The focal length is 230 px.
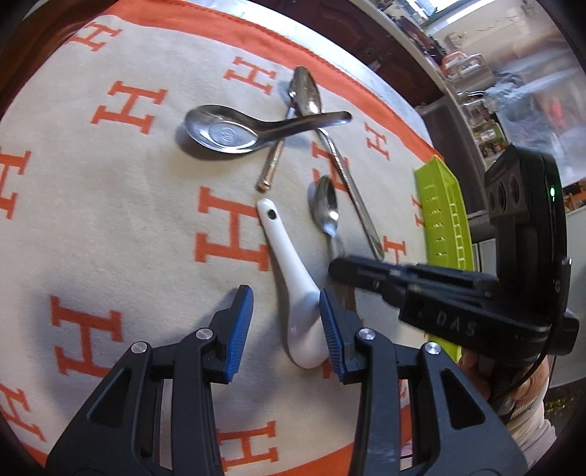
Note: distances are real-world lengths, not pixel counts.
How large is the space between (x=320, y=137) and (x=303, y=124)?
0.04 metres

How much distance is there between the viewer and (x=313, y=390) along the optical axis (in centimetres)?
12.8

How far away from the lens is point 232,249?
0.410 ft

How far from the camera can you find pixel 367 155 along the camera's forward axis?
0.23 meters

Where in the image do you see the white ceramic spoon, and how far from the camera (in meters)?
[289, 263], 0.133 meters

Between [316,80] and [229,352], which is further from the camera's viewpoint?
[316,80]

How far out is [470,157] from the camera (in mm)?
603

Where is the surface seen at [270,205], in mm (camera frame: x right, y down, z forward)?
(-11, -15, 141)

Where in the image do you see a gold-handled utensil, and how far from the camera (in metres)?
[271, 168], 0.148 metres

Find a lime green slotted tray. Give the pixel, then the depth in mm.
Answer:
[443, 219], 250 mm

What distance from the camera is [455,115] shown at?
644 mm

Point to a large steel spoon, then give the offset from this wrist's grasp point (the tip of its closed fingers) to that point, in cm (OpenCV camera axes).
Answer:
(344, 172), offset (5.1, -8.6, 6.3)

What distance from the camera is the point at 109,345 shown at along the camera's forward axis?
7.5 centimetres

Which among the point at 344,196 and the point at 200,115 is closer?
the point at 200,115

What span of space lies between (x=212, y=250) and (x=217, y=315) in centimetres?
4.0

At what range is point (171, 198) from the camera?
0.11 metres

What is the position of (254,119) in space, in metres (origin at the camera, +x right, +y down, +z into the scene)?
(-0.023, -0.079, 0.147)

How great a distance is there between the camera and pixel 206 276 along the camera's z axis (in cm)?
11.3

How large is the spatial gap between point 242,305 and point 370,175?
186 mm

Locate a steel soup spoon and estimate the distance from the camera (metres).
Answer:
(223, 130), 0.131 metres

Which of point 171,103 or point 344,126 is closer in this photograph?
point 171,103

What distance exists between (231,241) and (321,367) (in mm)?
106
